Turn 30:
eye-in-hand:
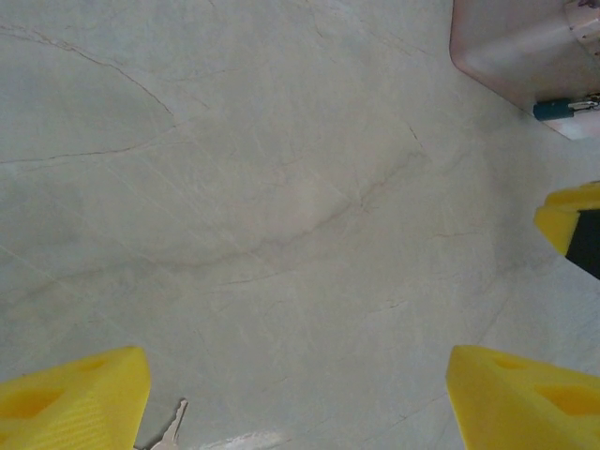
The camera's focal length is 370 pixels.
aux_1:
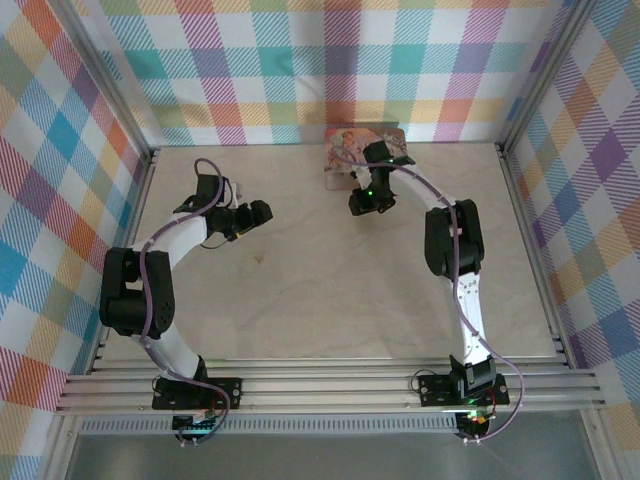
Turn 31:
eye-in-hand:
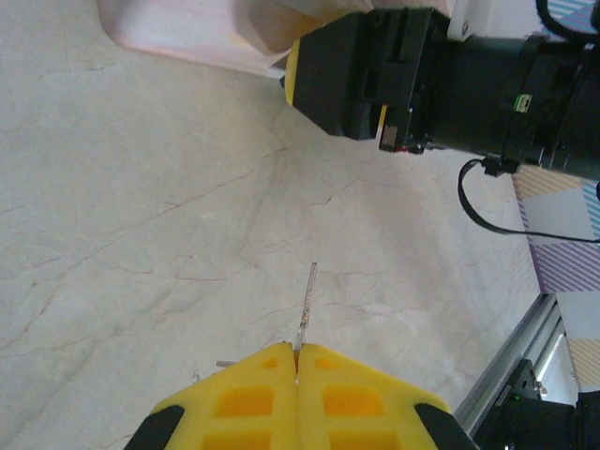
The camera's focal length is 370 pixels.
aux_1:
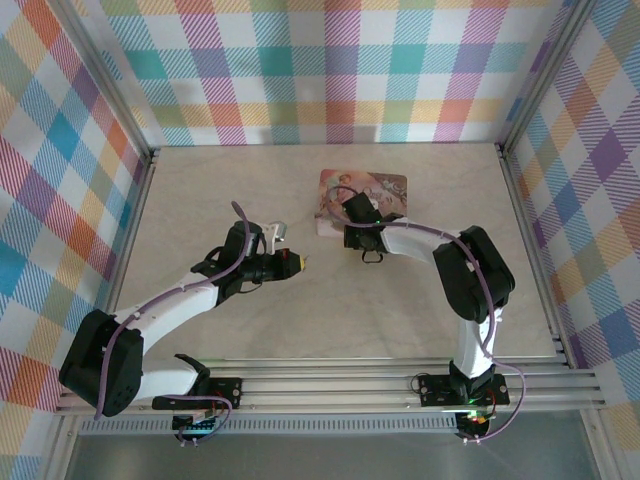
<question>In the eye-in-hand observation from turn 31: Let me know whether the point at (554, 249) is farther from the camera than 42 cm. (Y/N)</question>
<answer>Y</answer>
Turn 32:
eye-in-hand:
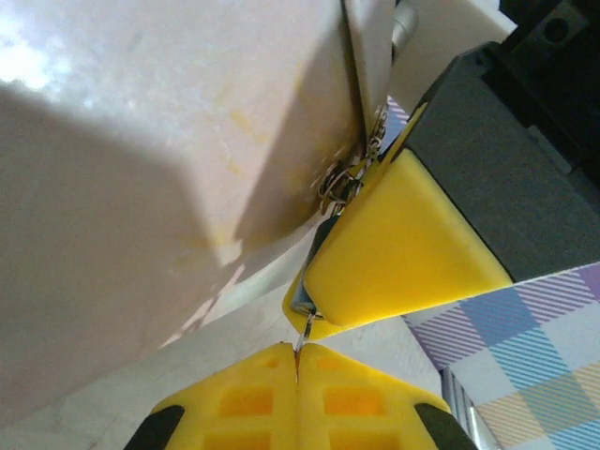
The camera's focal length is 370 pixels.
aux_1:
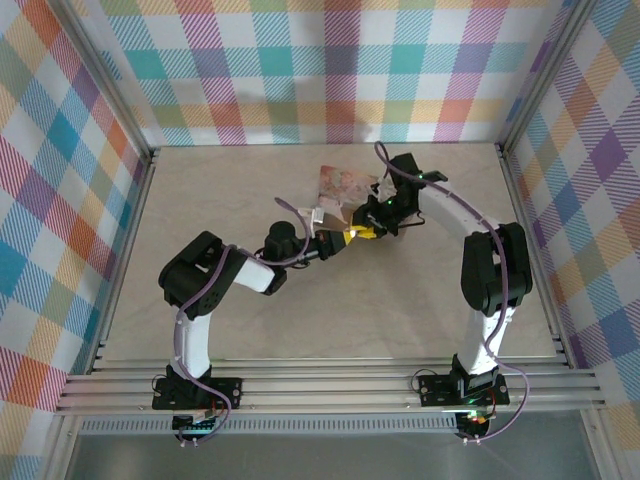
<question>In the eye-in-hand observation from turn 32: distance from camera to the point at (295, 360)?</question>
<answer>Approx. 8.0 cm</answer>
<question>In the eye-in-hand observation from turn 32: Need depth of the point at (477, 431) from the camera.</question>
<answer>Approx. 56.7 cm</answer>
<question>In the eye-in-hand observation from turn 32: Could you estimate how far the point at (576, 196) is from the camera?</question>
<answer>Approx. 9.0 cm</answer>
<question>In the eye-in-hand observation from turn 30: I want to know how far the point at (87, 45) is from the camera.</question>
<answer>Approx. 13.8 cm</answer>
